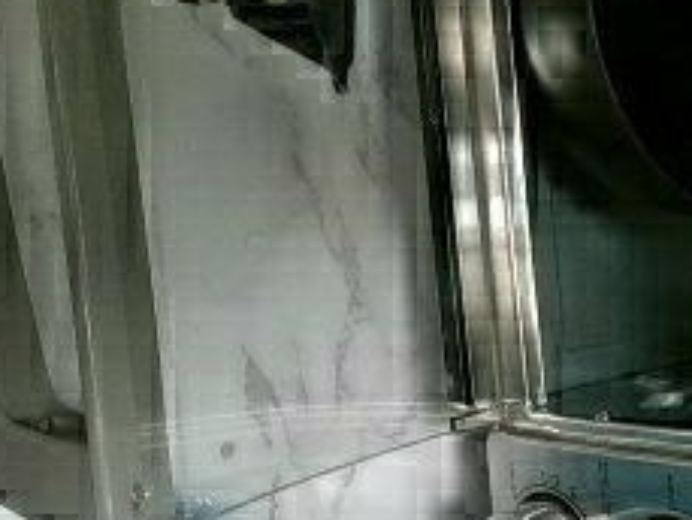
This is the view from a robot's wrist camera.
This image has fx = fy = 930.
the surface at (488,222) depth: 35.2 centimetres
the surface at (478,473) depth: 40.0 centimetres
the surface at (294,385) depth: 35.7 centimetres
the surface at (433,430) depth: 38.9 centimetres
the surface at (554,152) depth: 37.9 centimetres
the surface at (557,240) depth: 38.7 centimetres
